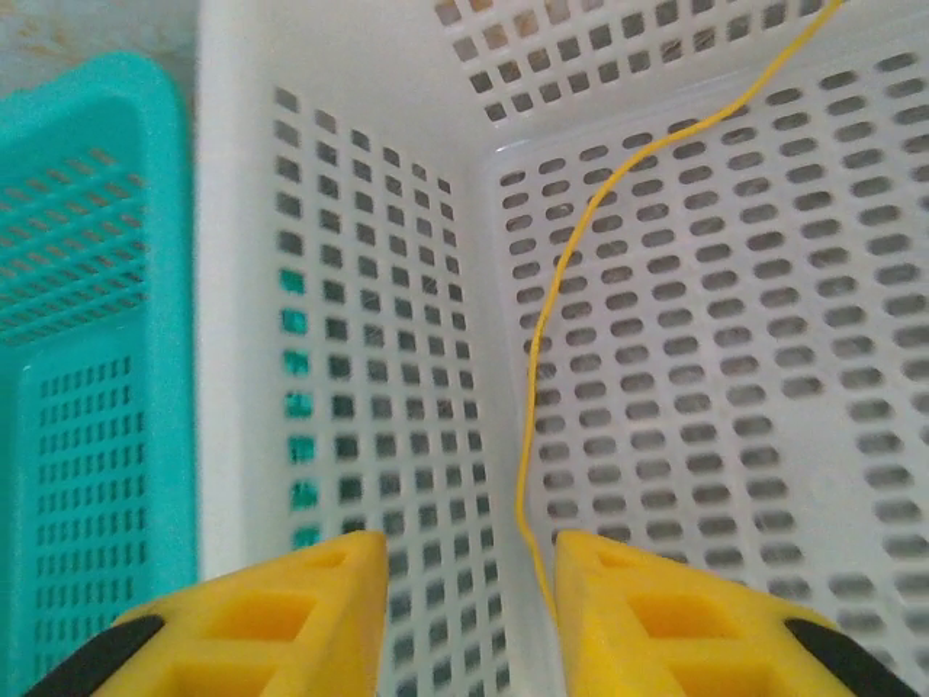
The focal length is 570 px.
Determine whether the gripper lies to the right or left of the teal basket at 97,537 in image coordinates.
right
Can you tell if your hand is to the right of the white basket at 733,400? (Y/N)
N
The white basket at 733,400 stays put while the teal basket at 97,537 is moved to it. Is that move closer to the camera or farther from the camera?
closer
